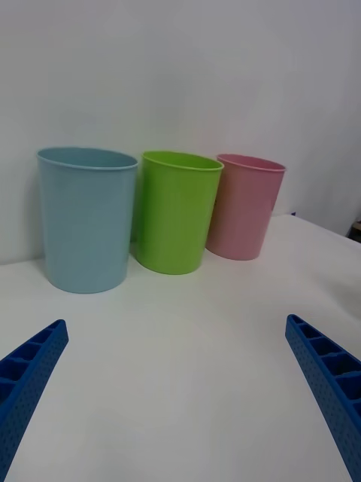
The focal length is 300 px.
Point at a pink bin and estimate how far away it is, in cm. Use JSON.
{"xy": [246, 196], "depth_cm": 61.3}
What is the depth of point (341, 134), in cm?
102.9
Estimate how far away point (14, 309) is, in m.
0.435
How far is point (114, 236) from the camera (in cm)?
47.4
